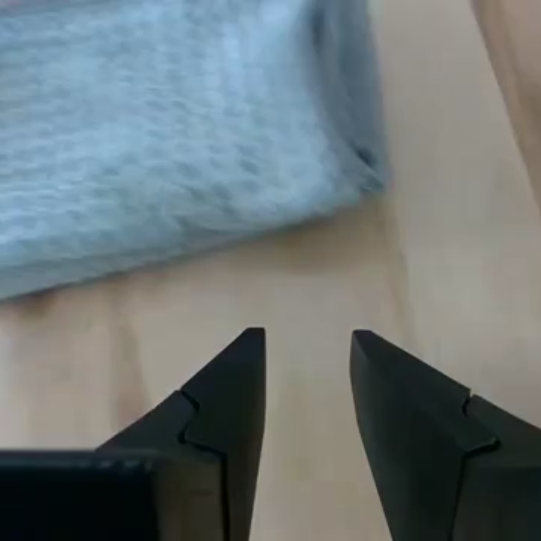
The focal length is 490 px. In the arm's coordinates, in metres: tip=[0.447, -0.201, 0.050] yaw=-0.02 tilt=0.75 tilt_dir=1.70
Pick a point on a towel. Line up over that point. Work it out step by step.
Towel: at (96, 151)
Spot straight below the gripper: (318, 384)
Error right in the picture ≈ -0.061 m
Error up in the picture ≈ 0.065 m
Picture right, in the arm's axes = (cos(yaw), sin(yaw)) = (cos(-0.02), sin(-0.02)) = (1.000, -0.020)
Picture up, in the arm's axes = (-sin(yaw), cos(yaw)) = (0.020, 1.000)
Move = error right × picture right + error up × picture up = -0.061 × (1.000, -0.020) + 0.065 × (0.020, 1.000) = (-0.060, 0.066) m
Goal = tip + move = (0.447, -0.201) + (-0.060, 0.066) = (0.387, -0.135) m
Length of the move = √((-0.060)² + 0.066²) = 0.089 m
Lined up already (within 0.02 m)? 0.089 ≥ 0.02, so no
